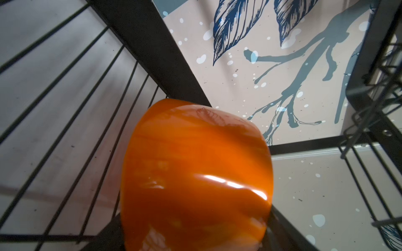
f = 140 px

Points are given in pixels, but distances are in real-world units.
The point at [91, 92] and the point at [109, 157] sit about 54 mm from each other.
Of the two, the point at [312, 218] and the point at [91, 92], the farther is the point at [312, 218].
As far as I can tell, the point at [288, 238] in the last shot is 63 mm from the camera.
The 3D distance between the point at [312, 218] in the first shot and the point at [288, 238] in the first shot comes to 538 mm.
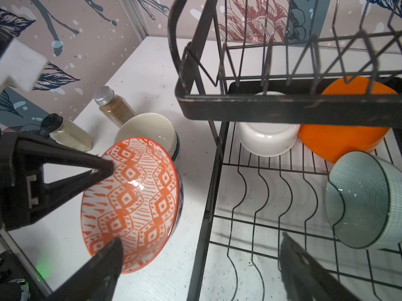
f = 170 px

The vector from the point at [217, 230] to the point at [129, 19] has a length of 769 mm.
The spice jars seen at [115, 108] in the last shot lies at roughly 382 mm from the camera.
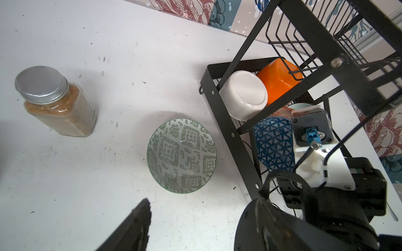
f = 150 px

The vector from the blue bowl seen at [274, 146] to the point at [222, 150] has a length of 107 mm.
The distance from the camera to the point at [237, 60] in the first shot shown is 366 mm.
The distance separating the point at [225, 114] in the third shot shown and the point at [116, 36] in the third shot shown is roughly 324 mm.
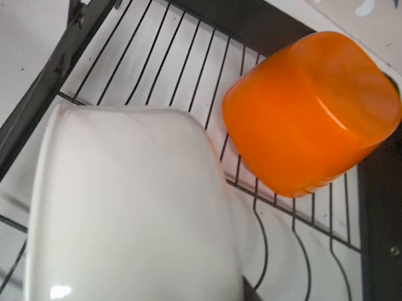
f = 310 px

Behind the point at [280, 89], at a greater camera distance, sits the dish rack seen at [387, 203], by 54 mm.
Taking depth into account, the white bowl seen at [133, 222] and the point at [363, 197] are 289 mm apart.
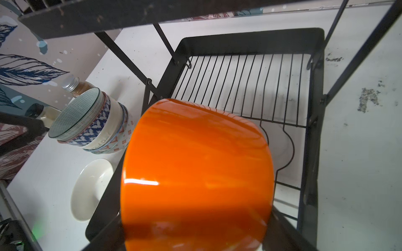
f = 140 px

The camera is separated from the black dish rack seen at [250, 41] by 288 mm.
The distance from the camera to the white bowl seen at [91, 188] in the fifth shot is 337 mm.
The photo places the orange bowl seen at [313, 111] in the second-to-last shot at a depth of 228 mm.
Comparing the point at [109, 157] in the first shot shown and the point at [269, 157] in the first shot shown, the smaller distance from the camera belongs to the point at [269, 157] in the first shot shown.
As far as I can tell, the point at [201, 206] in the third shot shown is 282 mm from the camera.
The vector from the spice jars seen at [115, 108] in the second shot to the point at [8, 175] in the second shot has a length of 291 mm.
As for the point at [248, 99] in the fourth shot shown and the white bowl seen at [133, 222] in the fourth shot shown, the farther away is the point at [248, 99] in the fourth shot shown.
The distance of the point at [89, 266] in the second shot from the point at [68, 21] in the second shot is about 691 mm.
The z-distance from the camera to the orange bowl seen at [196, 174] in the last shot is 68 mm.
